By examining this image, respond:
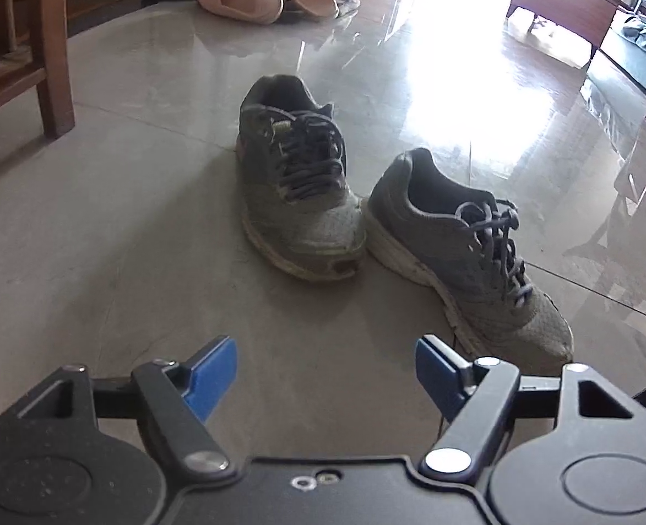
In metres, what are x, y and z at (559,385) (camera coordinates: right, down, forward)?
(0.056, 0.030, 0.083)

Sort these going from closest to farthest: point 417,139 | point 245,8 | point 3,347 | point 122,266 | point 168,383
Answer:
point 168,383, point 3,347, point 122,266, point 417,139, point 245,8

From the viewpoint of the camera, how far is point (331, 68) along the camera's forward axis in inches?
25.28

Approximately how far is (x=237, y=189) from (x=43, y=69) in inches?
9.62

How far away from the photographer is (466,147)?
21.27 inches

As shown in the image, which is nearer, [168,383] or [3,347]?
[168,383]

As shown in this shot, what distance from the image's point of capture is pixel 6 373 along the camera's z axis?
0.21 m

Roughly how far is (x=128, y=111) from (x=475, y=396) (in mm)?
510

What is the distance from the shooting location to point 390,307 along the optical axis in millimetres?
315

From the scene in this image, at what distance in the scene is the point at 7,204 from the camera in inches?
12.21

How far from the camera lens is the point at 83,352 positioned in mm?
244

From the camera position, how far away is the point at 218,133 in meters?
0.44

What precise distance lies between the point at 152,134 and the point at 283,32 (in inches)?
18.50

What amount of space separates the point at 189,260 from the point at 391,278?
0.16 m

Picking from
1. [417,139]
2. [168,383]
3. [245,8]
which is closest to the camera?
[168,383]

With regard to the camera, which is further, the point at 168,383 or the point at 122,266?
the point at 122,266

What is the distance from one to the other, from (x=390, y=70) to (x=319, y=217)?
50.3 cm

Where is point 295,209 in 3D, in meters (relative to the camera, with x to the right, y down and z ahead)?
(-0.022, -0.042, 0.322)

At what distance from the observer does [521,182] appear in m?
0.51

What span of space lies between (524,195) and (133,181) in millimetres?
466

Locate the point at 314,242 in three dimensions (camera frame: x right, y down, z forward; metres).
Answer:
(-0.007, -0.015, 0.311)

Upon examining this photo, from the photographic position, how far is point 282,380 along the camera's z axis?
26.2 cm

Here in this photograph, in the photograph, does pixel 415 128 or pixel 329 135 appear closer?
pixel 329 135
